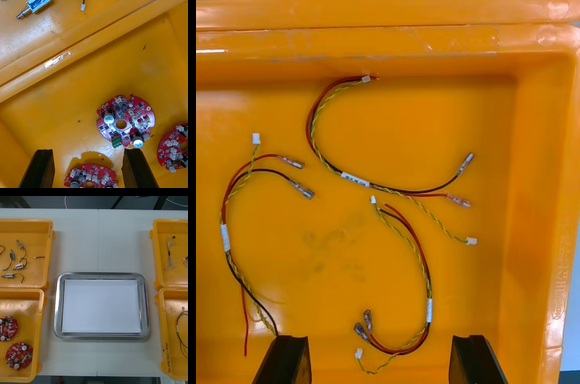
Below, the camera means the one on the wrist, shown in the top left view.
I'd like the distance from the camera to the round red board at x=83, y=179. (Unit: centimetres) Roughly 28.0 cm.
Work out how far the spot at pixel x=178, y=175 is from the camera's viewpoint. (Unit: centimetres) 30.0 cm or so.
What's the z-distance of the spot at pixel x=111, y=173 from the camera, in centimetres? Around 27.9 cm.
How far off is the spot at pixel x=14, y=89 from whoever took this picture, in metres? It's roughly 0.170 m from the lens.
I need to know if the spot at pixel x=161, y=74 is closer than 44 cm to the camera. Yes.
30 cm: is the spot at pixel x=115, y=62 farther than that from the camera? No.
